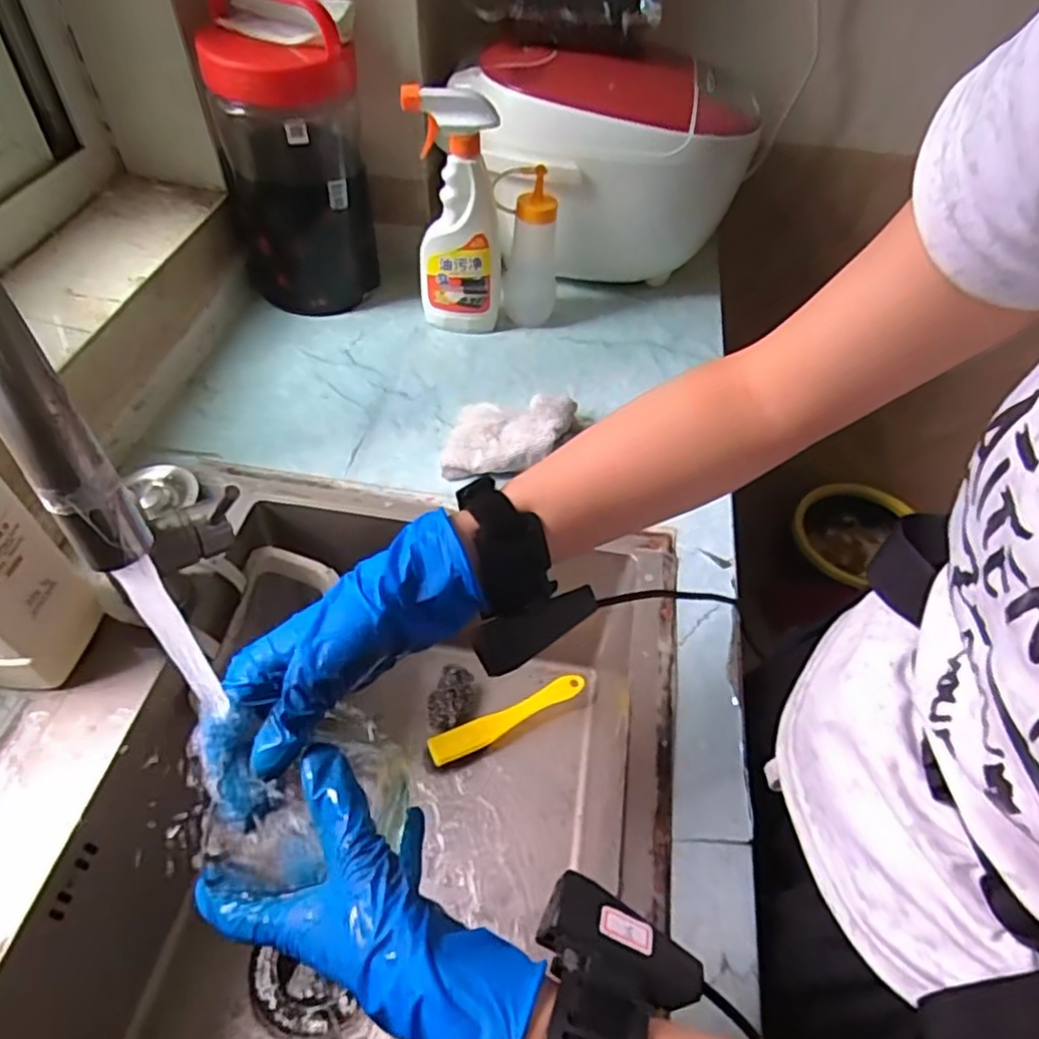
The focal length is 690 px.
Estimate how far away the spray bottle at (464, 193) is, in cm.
74.2
